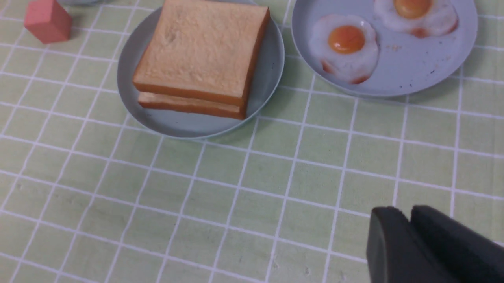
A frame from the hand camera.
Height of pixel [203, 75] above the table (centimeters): 5
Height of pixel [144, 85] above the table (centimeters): 4
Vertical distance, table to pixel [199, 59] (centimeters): 4
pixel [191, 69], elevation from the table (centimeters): 5
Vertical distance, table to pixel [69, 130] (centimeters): 0
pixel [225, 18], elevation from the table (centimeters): 4
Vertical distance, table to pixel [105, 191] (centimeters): 0
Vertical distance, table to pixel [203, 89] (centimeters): 5
